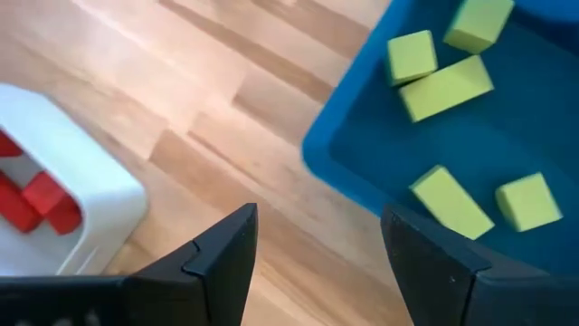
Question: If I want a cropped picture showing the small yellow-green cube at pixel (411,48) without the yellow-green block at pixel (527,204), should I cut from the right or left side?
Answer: right

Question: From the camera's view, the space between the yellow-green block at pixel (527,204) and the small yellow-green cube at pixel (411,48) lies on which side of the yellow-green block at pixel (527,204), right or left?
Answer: left

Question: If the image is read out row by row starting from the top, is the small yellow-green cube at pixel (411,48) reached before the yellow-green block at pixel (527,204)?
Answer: yes

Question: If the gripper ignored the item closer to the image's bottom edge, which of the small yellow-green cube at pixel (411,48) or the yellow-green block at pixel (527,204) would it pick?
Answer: the small yellow-green cube

